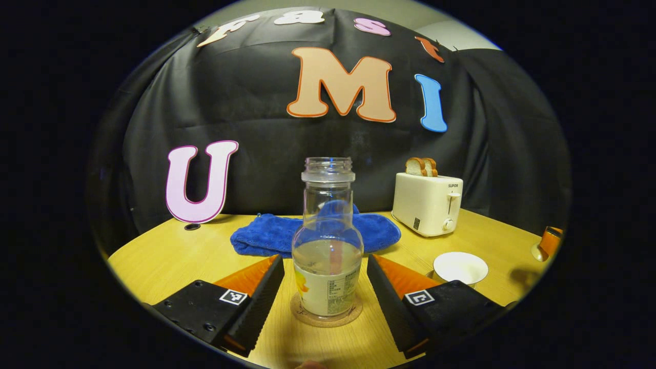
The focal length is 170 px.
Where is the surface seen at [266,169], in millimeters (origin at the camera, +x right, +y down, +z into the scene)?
(-201, -65, 497)

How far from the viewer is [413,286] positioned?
83mm

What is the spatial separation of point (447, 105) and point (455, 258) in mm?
750

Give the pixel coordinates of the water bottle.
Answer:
(328, 241)

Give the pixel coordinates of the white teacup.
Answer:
(460, 267)

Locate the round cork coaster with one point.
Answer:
(327, 322)

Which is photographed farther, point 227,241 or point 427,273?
point 227,241

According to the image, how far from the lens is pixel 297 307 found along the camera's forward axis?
151mm

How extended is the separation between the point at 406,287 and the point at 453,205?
1.226 feet

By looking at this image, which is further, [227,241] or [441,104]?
[441,104]

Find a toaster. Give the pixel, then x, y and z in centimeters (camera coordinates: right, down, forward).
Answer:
(427,203), at (24.1, 4.5, 35.4)

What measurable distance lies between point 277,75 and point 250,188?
1.456 feet

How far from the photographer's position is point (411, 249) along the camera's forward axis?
0.307 metres

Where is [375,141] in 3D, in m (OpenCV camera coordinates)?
(0.157, -0.175, 0.522)

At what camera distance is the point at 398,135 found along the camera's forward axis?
528mm

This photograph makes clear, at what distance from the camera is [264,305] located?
0.077 meters

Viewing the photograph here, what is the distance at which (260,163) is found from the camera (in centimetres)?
48.9

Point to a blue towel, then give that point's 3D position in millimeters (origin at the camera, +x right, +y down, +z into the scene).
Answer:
[266,236], at (-130, 115, 308)

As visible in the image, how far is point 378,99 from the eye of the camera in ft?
1.541

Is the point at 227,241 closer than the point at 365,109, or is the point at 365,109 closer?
the point at 227,241

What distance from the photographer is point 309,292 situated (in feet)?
0.384

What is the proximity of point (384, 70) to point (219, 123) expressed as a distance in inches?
24.66
